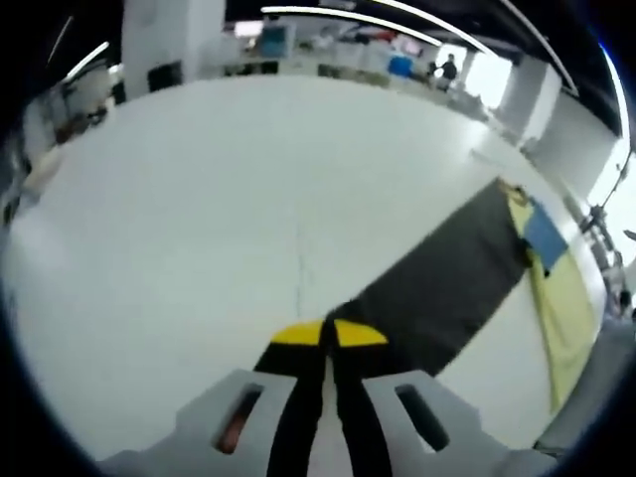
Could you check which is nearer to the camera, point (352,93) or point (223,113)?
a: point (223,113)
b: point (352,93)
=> a
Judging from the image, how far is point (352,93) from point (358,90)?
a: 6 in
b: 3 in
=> b
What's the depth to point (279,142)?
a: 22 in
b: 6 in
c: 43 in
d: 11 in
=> d
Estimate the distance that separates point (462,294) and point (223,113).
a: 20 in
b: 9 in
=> a
